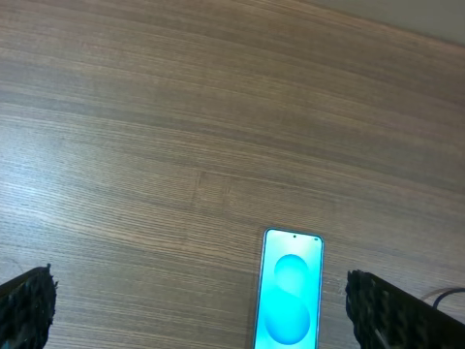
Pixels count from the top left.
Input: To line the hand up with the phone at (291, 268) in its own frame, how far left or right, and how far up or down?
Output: Right 9.5 cm; down 17.8 cm
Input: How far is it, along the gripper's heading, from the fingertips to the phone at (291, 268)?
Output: 20.2 cm
